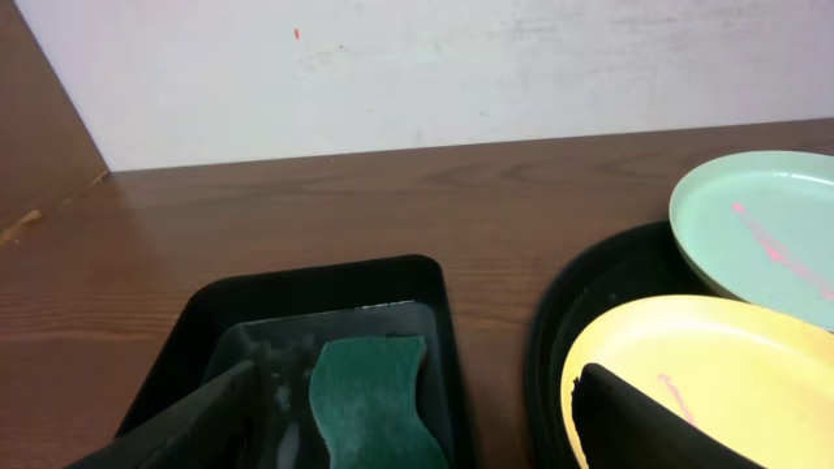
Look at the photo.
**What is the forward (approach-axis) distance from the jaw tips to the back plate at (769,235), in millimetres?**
The back plate at (769,235): 225 mm.

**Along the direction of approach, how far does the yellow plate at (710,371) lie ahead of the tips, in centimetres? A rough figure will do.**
12 cm ahead.

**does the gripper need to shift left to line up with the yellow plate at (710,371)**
no

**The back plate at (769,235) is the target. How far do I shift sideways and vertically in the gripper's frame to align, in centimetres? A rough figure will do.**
The in-plane displacement from the gripper axis to the back plate at (769,235) amounts to 28 cm to the right and 7 cm down.

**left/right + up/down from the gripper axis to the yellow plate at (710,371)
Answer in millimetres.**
Go 179 mm to the right and 116 mm down.

